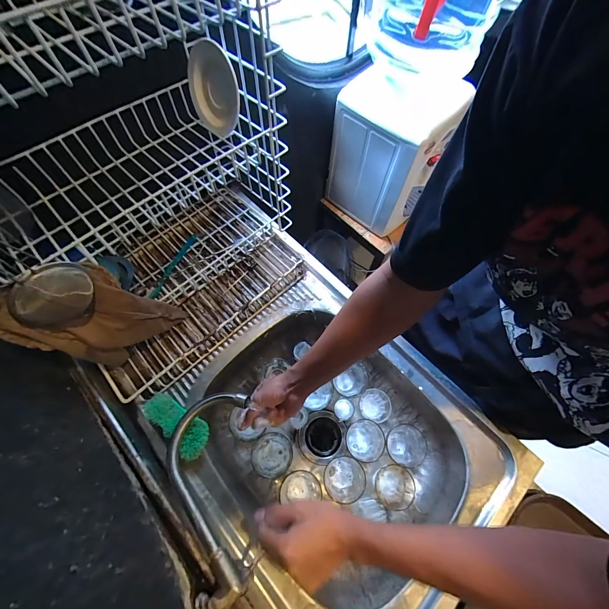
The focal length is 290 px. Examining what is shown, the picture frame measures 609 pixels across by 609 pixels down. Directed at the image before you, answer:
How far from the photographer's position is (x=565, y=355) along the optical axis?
32.8cm

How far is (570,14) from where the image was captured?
0.515 feet

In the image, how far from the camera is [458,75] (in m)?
0.725

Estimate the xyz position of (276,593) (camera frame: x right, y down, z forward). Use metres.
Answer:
(-0.041, 0.433, 0.437)

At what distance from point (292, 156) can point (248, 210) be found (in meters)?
0.359

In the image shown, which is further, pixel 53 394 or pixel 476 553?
pixel 53 394

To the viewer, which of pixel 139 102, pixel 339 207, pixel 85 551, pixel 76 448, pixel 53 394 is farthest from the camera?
pixel 339 207

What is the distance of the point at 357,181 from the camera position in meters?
1.027

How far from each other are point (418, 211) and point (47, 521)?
0.462m

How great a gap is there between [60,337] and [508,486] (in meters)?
0.736

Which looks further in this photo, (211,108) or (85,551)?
(211,108)

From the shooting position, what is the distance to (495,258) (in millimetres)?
291

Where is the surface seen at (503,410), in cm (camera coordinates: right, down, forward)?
(32.9, 17.5, 48.2)

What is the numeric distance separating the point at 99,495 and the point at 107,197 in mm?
422

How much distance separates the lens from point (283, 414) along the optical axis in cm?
50.8

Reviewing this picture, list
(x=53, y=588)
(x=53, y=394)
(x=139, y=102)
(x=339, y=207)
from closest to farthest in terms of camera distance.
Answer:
(x=53, y=588) < (x=53, y=394) < (x=139, y=102) < (x=339, y=207)

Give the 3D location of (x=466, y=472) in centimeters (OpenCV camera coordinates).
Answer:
(28.4, 29.4, 51.1)

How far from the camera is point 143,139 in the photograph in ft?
1.725

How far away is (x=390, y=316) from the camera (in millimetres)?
372

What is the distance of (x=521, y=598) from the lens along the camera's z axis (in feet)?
0.862

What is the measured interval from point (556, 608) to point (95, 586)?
0.399 metres

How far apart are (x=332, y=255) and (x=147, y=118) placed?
2.342ft

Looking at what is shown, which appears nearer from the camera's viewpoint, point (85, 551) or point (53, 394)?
point (85, 551)
